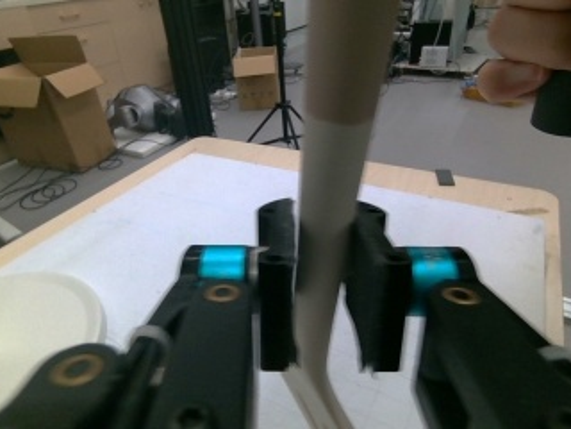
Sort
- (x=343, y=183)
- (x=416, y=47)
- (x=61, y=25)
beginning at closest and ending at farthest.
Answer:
(x=343, y=183), (x=61, y=25), (x=416, y=47)

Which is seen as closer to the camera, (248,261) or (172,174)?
(248,261)

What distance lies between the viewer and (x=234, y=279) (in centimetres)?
8.1

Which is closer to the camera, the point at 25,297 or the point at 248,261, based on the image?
the point at 248,261

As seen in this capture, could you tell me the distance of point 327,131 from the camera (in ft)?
0.248

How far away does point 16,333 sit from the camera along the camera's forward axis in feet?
1.040

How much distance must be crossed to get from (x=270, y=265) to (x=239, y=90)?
2737 mm

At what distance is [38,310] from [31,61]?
2.343 metres

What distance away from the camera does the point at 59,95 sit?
1.882 metres

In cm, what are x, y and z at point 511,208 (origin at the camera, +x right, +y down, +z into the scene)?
(26.7, -0.7, 46.0)

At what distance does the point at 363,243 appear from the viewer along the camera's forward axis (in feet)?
0.281

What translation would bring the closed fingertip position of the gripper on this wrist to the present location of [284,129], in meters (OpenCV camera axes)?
(-0.013, -0.392, 1.644)

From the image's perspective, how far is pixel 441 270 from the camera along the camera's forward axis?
7.9 centimetres

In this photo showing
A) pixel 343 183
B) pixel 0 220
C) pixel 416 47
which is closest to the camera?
pixel 343 183

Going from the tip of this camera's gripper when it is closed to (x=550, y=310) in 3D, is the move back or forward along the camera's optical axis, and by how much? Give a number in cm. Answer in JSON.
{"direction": "forward", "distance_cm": 20.5}

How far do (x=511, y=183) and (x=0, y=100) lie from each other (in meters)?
2.456

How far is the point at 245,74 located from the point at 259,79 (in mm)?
105

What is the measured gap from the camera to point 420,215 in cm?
44.2

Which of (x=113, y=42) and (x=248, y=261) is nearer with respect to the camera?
(x=248, y=261)

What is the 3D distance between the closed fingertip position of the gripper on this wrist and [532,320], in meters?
0.282

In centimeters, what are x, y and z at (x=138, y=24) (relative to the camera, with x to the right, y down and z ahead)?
(-109.3, -141.0, 284.1)

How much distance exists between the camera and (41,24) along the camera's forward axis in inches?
89.69

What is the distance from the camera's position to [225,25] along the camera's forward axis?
11.169 ft

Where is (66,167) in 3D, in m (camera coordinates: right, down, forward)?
(-1.201, -0.260, 2.100)

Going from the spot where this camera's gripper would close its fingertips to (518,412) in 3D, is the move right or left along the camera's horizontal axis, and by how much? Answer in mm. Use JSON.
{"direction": "right", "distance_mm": 20}

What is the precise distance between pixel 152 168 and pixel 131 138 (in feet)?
6.257

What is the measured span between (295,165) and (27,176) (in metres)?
2.089
